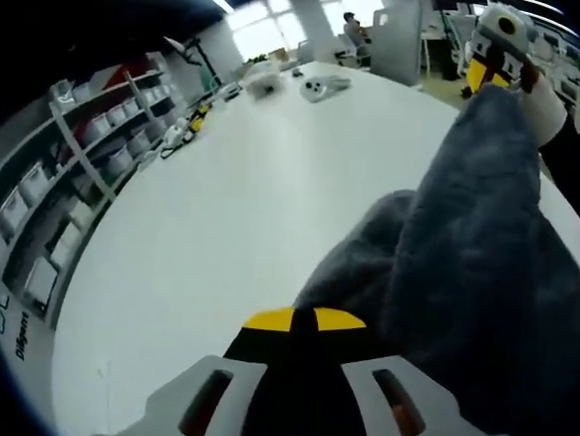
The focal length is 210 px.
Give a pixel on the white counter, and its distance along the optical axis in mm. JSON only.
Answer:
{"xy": [226, 205], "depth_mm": 267}

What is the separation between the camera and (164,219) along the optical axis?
322 millimetres

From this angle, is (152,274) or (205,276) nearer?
(205,276)

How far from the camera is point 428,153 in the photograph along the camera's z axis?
0.19 metres

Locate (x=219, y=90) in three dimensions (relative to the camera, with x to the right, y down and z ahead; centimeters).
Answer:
(-43.7, -77.0, 106.7)

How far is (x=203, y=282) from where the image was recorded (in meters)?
0.19

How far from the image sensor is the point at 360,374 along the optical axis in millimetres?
53

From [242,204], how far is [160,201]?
0.27 metres

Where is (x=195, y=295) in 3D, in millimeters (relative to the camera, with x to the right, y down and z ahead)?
(-92, 75, 181)

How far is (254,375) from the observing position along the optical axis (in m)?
0.06

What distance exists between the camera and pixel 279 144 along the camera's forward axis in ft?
1.09

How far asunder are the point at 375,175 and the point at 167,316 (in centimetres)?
25.8

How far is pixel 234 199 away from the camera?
268mm

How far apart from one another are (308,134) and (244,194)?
0.14 meters

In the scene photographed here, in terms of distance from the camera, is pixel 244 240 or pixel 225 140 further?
pixel 225 140

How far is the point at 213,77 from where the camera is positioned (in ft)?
4.55

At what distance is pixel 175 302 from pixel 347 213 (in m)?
0.19

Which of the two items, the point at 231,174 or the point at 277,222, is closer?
the point at 277,222
